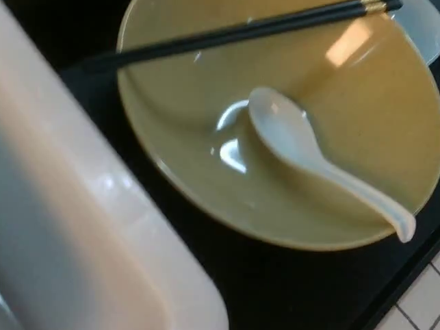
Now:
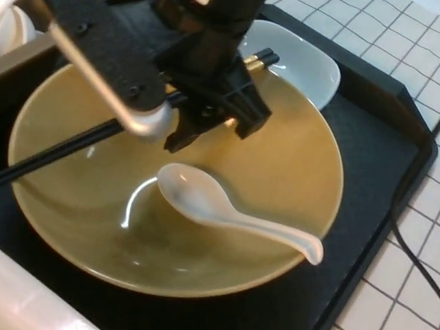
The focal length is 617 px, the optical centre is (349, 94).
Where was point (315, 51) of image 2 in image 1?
[426, 2]
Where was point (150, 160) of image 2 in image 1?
[247, 80]
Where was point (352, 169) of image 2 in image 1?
hidden
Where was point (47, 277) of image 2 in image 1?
hidden
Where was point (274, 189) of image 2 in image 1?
[365, 145]
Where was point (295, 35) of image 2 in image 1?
out of view
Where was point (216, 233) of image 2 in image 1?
[297, 174]
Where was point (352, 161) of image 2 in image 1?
hidden
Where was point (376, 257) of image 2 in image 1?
out of view
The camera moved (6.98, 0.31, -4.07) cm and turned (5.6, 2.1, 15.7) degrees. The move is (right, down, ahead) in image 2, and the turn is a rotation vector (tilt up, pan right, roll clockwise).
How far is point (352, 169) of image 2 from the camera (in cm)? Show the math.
Match in image 1: hidden, so can't triangulate
Depth ≈ 56.6 cm
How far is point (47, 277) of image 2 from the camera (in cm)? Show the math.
Match in image 1: hidden, so can't triangulate
Depth ≈ 41.4 cm
